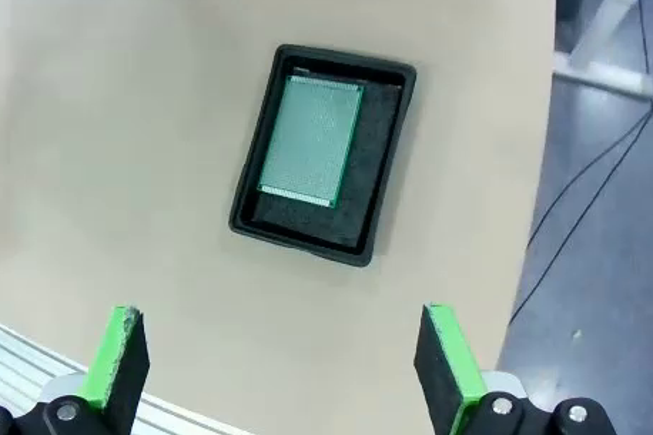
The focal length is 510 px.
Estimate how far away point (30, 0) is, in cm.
65.2
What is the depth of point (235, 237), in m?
0.51
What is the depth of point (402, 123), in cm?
47.3
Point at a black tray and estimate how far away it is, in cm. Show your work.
Pixel: (340, 234)
Edges: (298, 246), (346, 53)
Apparent size = sqrt((346 - 298)^2 + (246 - 53)^2) = 199 px
Real size: about 18.7 cm
Distance = focal length * real size / apparent size = 510 * 18.7 / 199 = 47.9 cm
